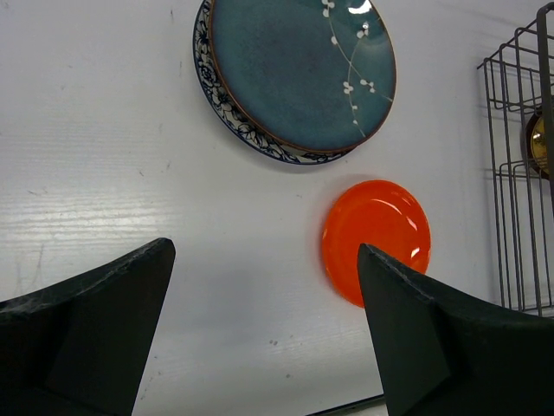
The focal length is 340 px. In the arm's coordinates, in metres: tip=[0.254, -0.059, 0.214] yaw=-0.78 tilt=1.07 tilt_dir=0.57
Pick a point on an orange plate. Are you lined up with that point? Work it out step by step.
Orange plate: pixel (376, 212)
Where the gripper would land if lowered vertically: (195, 254)
Gap right in the image ≈ 0.210 m
Gap up in the image ≈ 0.051 m
Image right, in the arm's axes = (cos(yaw), sin(yaw)) = (cos(-0.78), sin(-0.78)) = (0.711, -0.703)
Image up, in the arm's axes = (-sin(yaw), cos(yaw)) = (0.703, 0.711)
Move = gap right * image right + gap up * image up = 0.210 * (0.711, -0.703) + 0.051 * (0.703, 0.711) = (0.185, -0.111) m
New position = tip + move = (0.254, -0.059) + (0.185, -0.111) = (0.439, -0.170) m
Length of the move = sqrt(0.185^2 + (-0.111)^2) = 0.216 m
Lined up (within 0.02 m)? 0.216 >= 0.02, so no
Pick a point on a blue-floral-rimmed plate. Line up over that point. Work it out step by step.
Blue-floral-rimmed plate: pixel (226, 108)
Where the gripper would land if lowered vertically: (195, 254)
Gap right in the image ≈ 0.017 m
Gap up in the image ≈ 0.136 m
Image right, in the arm's axes = (cos(yaw), sin(yaw)) = (cos(-0.78), sin(-0.78)) = (0.711, -0.703)
Image up, in the arm's axes = (-sin(yaw), cos(yaw)) = (0.703, 0.711)
Move = gap right * image right + gap up * image up = 0.017 * (0.711, -0.703) + 0.136 * (0.703, 0.711) = (0.108, 0.085) m
New position = tip + move = (0.254, -0.059) + (0.108, 0.085) = (0.362, 0.026) m
Length of the move = sqrt(0.108^2 + 0.085^2) = 0.137 m
Already lined up (within 0.02 m)? 0.137 >= 0.02, so no
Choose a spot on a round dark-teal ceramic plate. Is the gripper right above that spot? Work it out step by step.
Round dark-teal ceramic plate: pixel (306, 67)
Where the gripper would land if lowered vertically: (195, 254)
Gap right in the image ≈ 0.103 m
Gap up in the image ≈ 0.199 m
Image right, in the arm's axes = (cos(yaw), sin(yaw)) = (cos(-0.78), sin(-0.78)) = (0.711, -0.703)
Image up, in the arm's axes = (-sin(yaw), cos(yaw)) = (0.703, 0.711)
Move = gap right * image right + gap up * image up = 0.103 * (0.711, -0.703) + 0.199 * (0.703, 0.711) = (0.213, 0.069) m
New position = tip + move = (0.254, -0.059) + (0.213, 0.069) = (0.467, 0.010) m
Length of the move = sqrt(0.213^2 + 0.069^2) = 0.224 m
Lined up (within 0.02 m)? 0.224 >= 0.02, so no
